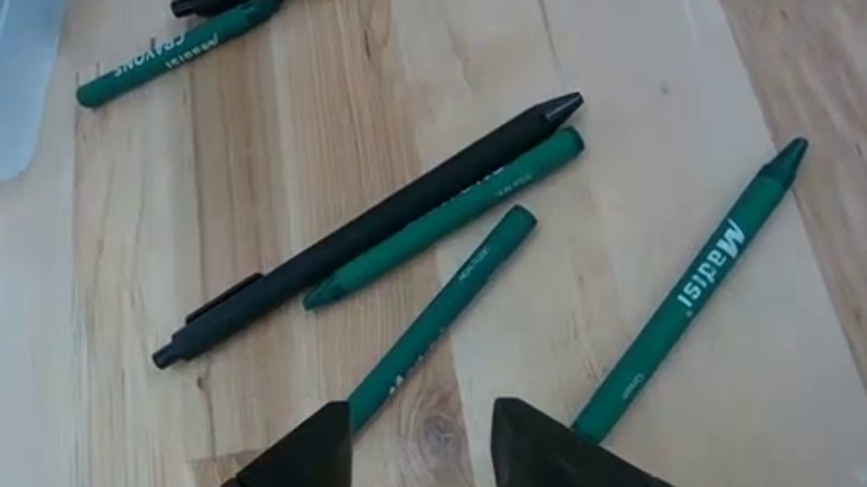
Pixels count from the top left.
- If a zoomed-in crop is centered on the green pen located at (763,193) and I want it on the black pen located at (259,295) instead, which way do I slide the crop, left or right?
= left
- Suppose the camera faces due south. Is the black pen located at (259,295) on the west or east side of the green pen located at (763,193)?
= east
- If the photo is revealed on screen with a downward wipe, which of the black pen located at (259,295) or the green pen located at (763,193) shows up first?
= the green pen
